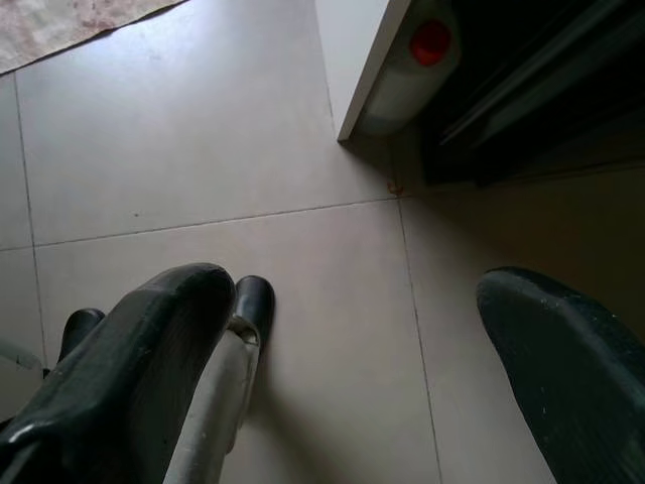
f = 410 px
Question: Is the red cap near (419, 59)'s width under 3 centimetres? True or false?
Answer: false

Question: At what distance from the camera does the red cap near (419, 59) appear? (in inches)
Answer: It's 17.1 inches away.

